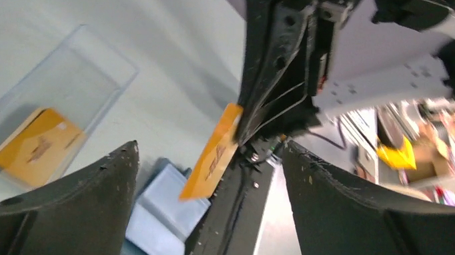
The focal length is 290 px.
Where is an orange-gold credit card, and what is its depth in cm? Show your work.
Position in the image: (221, 146)
Endpoints: (194, 199), (241, 108)
Span in pixels = sqrt((241 - 194)^2 + (199 - 108)^2) = 102 px
True span ≈ 8.2 cm
Distance = focal length * true span / span in pixels = 290 * 8.2 / 102 = 23.3 cm
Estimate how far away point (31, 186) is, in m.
0.314
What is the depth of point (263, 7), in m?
0.204
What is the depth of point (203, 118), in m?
0.538
